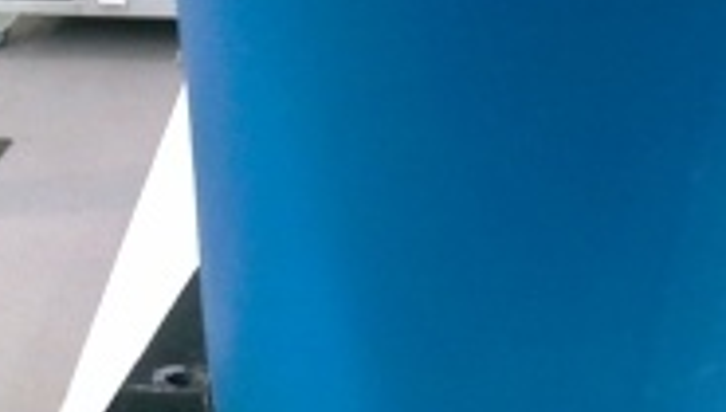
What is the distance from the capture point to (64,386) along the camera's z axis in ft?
3.777

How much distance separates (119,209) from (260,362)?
1.489 m

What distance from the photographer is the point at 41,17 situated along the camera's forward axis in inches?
85.21

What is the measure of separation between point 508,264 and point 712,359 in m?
0.014

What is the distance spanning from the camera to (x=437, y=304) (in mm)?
49

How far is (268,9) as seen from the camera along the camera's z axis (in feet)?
0.151

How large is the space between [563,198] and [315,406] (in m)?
0.023

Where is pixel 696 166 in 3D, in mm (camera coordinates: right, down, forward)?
(17, -2, 43)

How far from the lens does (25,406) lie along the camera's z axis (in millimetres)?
1127

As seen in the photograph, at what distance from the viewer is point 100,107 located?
5.867 ft

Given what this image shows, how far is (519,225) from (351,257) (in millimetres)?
10

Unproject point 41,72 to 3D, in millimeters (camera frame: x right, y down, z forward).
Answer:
(-706, -291, 1923)

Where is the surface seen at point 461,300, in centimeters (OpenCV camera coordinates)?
(0.6, 0.5, 4.9)

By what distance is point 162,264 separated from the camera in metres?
0.315

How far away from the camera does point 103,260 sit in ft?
4.492

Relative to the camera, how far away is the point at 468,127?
0.044 meters

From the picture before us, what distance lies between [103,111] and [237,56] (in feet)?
5.918
